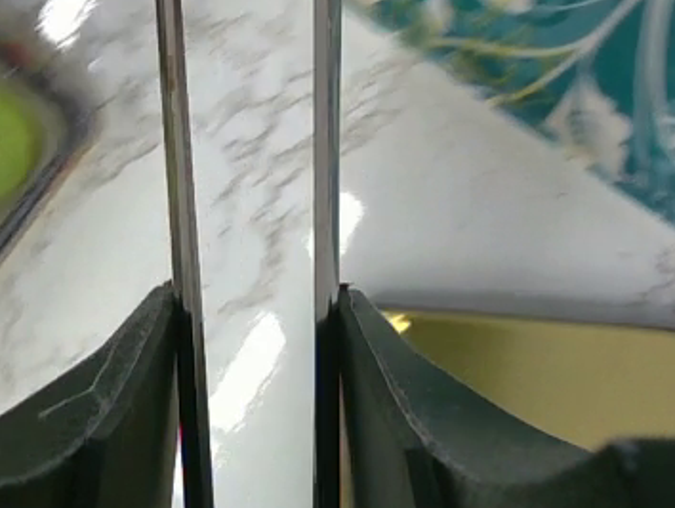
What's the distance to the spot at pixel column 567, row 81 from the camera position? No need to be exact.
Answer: 12 inches
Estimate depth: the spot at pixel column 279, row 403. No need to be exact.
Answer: 13 inches
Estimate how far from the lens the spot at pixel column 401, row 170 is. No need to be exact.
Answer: 12 inches
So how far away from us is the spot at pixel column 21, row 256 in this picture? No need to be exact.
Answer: 11 inches
